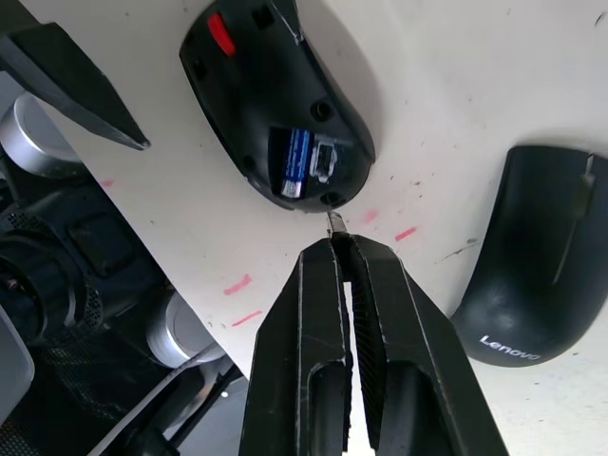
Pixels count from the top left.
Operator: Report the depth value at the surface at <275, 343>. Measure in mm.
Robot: 64mm
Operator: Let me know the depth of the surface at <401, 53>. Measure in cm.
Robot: 16.4cm
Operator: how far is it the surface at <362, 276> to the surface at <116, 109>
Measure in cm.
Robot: 11.1cm
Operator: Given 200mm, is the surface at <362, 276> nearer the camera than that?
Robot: Yes
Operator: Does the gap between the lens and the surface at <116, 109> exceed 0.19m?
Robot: No
